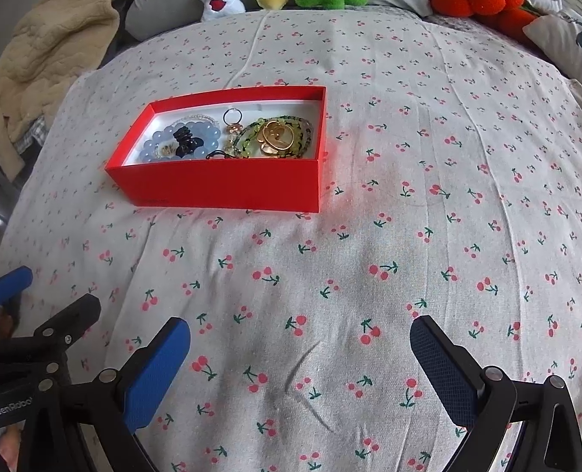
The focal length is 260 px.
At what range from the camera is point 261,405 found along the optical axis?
0.423ft

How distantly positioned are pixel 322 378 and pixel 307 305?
4.7 cm

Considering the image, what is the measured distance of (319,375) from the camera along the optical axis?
136mm

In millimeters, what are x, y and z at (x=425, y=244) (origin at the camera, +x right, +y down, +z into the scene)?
(94, 6, 168)

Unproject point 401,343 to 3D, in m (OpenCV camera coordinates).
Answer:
(0.066, 0.065, 0.140)

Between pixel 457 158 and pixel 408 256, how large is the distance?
12.5 cm

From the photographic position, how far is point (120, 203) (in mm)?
225

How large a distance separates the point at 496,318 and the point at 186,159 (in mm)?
260

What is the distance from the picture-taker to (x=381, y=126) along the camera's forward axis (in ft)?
0.771

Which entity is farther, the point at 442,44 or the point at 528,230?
the point at 442,44

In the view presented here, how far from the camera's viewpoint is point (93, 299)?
4.92 inches

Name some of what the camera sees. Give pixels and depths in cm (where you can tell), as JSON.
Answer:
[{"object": "pale blue bead bracelet", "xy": [179, 143]}, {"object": "small ring charm", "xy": [232, 117]}, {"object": "cherry-print bedsheet", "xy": [385, 285], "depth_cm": 15.9}, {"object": "green bead bracelet", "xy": [302, 137]}]

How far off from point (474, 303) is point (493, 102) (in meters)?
0.299

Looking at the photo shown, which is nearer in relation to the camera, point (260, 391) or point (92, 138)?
point (260, 391)

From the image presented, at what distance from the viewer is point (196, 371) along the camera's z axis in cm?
14.5

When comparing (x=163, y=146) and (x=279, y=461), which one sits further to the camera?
(x=163, y=146)

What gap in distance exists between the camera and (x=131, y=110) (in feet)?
1.043

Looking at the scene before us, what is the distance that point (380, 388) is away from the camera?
4.91 inches
